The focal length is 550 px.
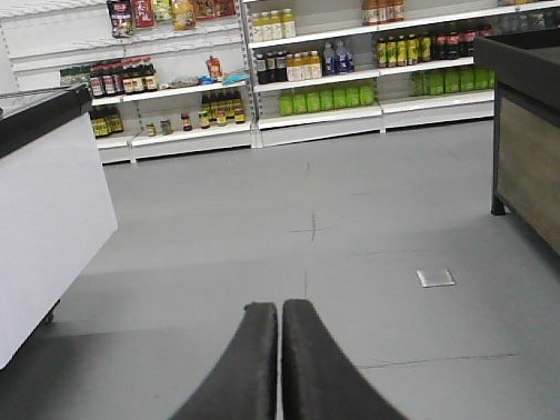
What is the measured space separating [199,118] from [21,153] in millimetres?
2774

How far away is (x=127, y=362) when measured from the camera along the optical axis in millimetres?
1761

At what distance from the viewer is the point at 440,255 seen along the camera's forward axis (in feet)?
7.057

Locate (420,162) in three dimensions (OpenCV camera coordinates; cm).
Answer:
(81.9, -27.6, 322.2)

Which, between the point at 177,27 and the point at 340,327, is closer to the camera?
the point at 340,327

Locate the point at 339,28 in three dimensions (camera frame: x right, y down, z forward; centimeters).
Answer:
(43.6, -134.3, 405.9)

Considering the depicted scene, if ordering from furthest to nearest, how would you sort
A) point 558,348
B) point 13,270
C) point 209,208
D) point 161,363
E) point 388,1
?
1. point 388,1
2. point 209,208
3. point 161,363
4. point 558,348
5. point 13,270

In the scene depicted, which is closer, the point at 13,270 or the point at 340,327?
the point at 13,270

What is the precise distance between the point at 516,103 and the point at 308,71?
2089 mm

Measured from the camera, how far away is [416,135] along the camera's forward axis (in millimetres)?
3770

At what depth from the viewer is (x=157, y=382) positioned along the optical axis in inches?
64.83

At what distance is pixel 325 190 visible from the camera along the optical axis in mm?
2999

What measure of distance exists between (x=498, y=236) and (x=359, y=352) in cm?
93.0

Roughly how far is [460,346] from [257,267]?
2.963ft

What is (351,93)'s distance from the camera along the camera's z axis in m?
4.025

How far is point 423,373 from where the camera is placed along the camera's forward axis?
1.535 m

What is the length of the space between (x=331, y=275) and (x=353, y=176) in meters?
1.147

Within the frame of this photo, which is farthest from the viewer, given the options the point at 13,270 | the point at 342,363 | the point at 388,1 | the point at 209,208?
the point at 388,1

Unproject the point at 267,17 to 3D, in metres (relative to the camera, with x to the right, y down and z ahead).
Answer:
(-0.089, -1.317, 3.746)

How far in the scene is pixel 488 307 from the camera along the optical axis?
1.791m

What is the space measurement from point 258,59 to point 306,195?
4.708ft

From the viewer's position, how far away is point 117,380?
1.683 metres

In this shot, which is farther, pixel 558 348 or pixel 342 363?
pixel 558 348
